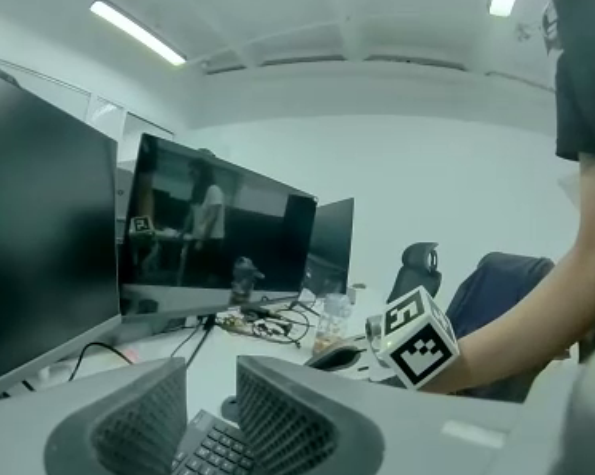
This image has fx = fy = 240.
**how far away is point [125, 88] from the camera in this shot
Answer in feet. No need to be exact. Return JSON.**
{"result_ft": 7}

**Could you work out the distance between point [262, 302] and point [174, 32] in feet? No need to be exact. Return JSON.**
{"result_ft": 12}

**Which of point [375, 203] and point [262, 302] is at the front, depth-wise? Return JSON.**
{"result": "point [262, 302]"}

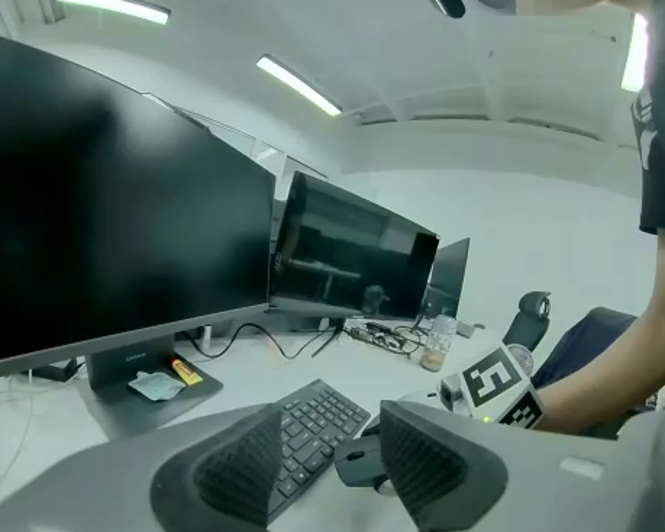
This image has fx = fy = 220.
**how far away is point [432, 132] from the camera in this shot
Answer in feet. No need to be exact. Return JSON.**
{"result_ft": 10}

**Could you work out the distance between point [432, 132] and point [215, 368] in feet? No need to be exact. Return JSON.**
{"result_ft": 13}

**Which of point [326, 171] and point [262, 429] is at the front, depth-wise? Return JSON.**
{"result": "point [262, 429]"}

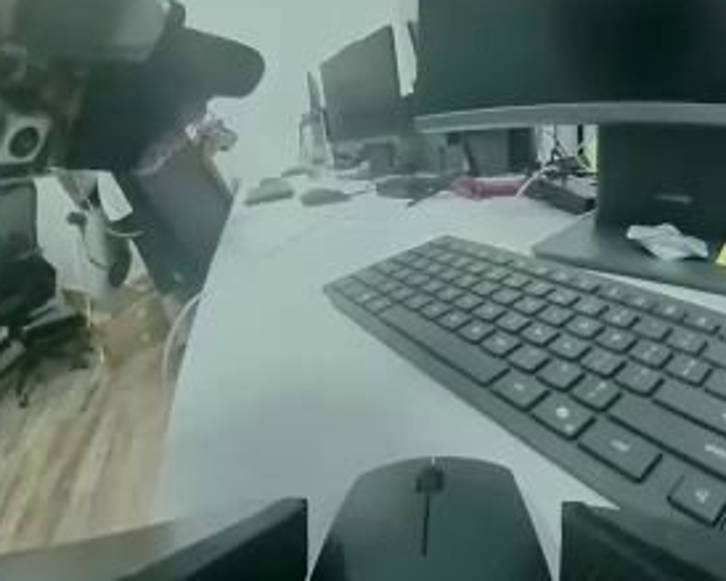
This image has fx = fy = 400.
**how far away is point [170, 253] from the camera in this shot
Answer in feet. No need to be exact. Return JSON.**
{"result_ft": 2}

**Could you work out the distance between point [629, 94] and point [565, 407] in feet? No need to be exact. Return JSON.**
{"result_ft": 1}

**Which of point [565, 407] and point [637, 497] is at the front, depth-wise? Return JSON.**
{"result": "point [637, 497]"}

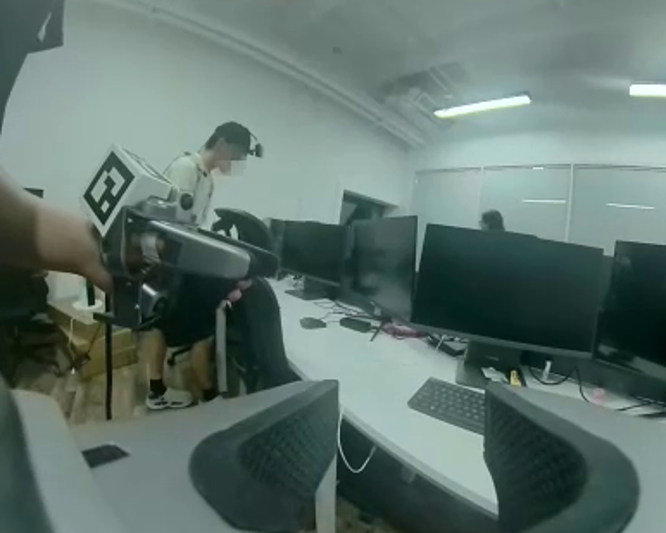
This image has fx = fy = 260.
**how far away is point [289, 71] from the camera in this shot
Answer in feet. No need to be exact. Return JSON.**
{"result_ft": 8}

**Could you work out the distance between point [358, 81] and point [463, 85] in feet? No need to be exact. Return JSON.**
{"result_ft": 5}

**Which of point [523, 161] and point [447, 156] is at the front, depth-wise? Return JSON.**
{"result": "point [523, 161]"}

